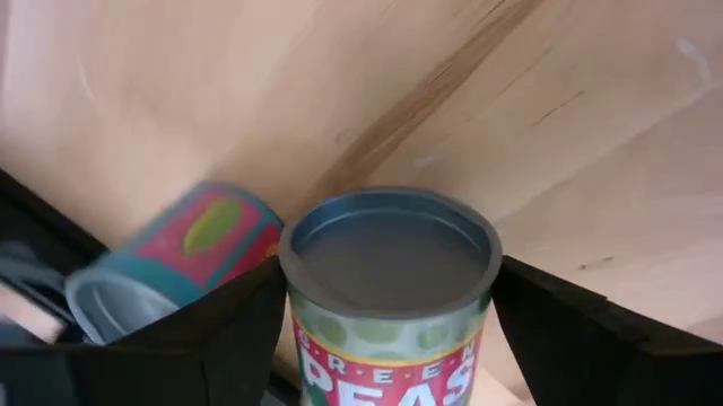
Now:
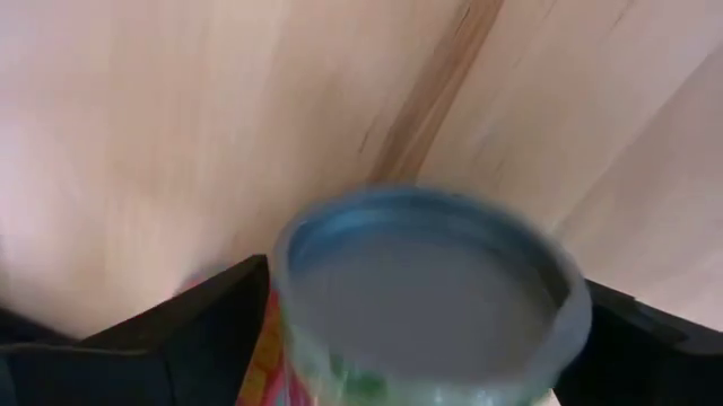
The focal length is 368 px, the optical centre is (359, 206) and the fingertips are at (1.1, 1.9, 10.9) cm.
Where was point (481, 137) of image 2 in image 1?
[426, 164]
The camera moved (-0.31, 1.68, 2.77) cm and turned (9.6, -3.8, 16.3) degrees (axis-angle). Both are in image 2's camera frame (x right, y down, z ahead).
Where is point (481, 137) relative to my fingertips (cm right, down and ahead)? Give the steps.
Same point in image 1: (426, 164)
Lens distortion: small
Without the rotation = (426, 164) rotated by (-9.6, 3.8, -16.3) degrees = (445, 204)
Disparity in y = 204 - 137 = 67 px
Pixels from centre = 204 - 206 = -2 px
Depth = (focal length × move down - pixels from centre × move ahead) / disparity = (368 × 1.68 - (-2) × 2.77) / 67 = (618.24 - (-5.54)) / 67 = 623.78 / 67 = 9.3 cm
Right of the camera = (x - centre x) × depth / focal length = (481 - 359) × 9.3 / 368 = 3.1 cm
Down from the camera = (y - centre y) × depth / focal length = (137 - 206) × 9.3 / 368 = -1.7 cm
From the fingertips = (right, down, depth) - fingertips = (3.1, -1.7, 9.3) - (1.1, 1.9, 10.9) = (2.0, -3.6, -1.6) cm
Would closing now pinch that exact spot? no
